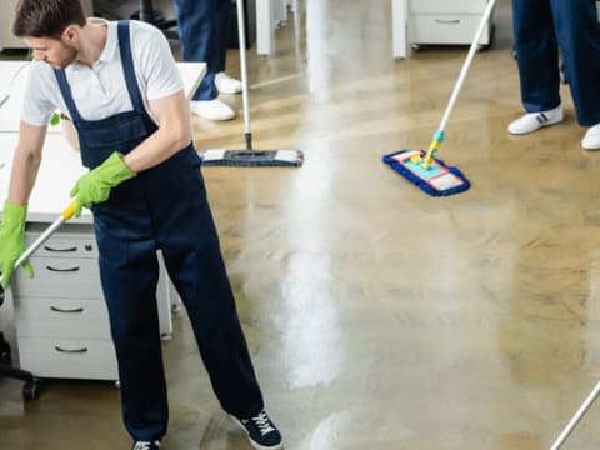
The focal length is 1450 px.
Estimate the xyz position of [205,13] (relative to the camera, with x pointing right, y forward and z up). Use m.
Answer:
(-0.42, 6.47, 0.95)

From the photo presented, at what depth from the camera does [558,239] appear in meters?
5.41

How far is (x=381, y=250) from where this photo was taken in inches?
213

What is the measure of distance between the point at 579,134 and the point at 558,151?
8.3 inches

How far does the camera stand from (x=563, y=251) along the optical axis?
17.4 ft

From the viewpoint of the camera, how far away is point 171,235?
3896 mm

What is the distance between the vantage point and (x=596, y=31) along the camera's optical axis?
238 inches

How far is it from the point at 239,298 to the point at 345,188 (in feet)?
3.25

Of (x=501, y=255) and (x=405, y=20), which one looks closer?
(x=501, y=255)

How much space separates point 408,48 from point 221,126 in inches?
48.8

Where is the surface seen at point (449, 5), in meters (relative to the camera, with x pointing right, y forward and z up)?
(0.74, 7.25, 1.09)

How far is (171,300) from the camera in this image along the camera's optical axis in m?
5.05

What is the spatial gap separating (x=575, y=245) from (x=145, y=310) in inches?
77.0

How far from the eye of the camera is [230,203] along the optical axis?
5.83 meters

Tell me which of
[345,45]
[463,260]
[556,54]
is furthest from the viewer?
[345,45]

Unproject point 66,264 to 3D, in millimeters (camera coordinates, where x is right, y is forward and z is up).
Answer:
(-723, 4473, -122)

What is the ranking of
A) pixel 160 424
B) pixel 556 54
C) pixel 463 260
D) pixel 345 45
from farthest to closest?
pixel 345 45 → pixel 556 54 → pixel 463 260 → pixel 160 424

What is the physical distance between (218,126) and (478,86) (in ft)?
4.11

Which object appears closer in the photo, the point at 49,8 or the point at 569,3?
the point at 49,8

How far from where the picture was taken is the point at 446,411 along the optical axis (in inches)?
174

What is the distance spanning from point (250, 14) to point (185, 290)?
3.73 m

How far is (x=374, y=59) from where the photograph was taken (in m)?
7.27

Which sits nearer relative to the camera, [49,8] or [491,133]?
[49,8]
